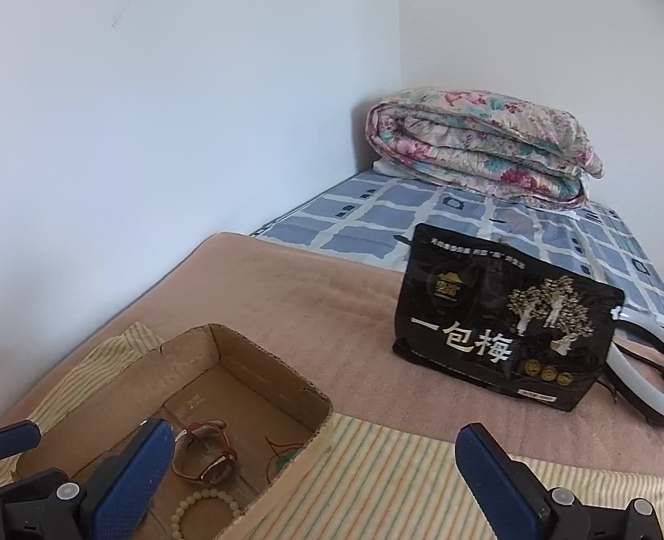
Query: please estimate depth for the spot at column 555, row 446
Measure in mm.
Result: 255 millimetres
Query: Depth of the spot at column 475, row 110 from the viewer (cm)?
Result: 84.5 centimetres
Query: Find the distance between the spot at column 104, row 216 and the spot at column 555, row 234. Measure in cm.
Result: 97.2 centimetres
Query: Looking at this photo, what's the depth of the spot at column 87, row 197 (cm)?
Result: 37.4 centimetres
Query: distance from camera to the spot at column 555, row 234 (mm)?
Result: 752 millimetres
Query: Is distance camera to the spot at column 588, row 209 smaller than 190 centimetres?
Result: yes
